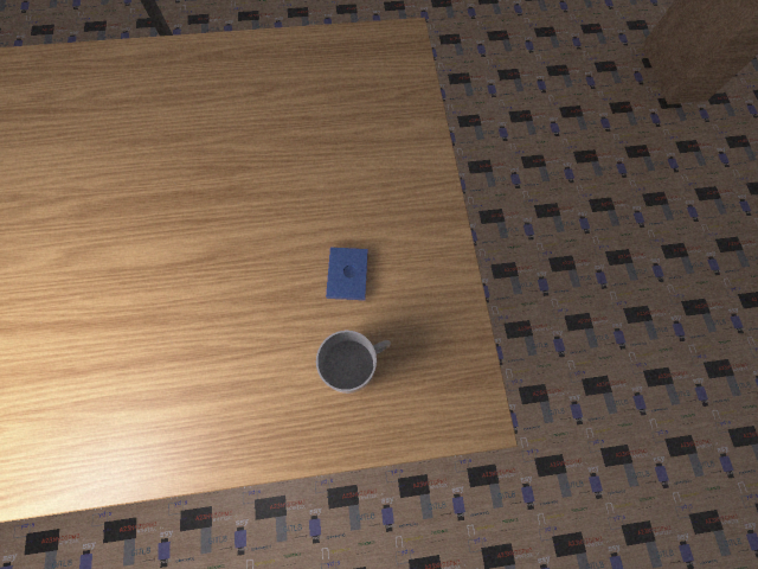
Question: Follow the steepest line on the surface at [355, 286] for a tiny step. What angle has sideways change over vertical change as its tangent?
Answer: About 90°

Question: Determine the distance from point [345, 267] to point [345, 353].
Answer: About 6.2 in

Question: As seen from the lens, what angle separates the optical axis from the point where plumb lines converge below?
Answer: About 18°

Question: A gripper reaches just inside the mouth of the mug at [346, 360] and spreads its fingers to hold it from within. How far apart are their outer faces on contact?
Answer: About 3.5 in

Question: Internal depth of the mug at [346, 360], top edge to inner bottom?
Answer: About 3.1 in

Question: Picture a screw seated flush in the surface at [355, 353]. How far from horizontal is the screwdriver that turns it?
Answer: About 90°

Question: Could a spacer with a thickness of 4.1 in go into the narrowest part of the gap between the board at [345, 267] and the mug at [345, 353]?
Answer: Nope

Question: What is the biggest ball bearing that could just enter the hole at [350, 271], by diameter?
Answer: About 1.0 in

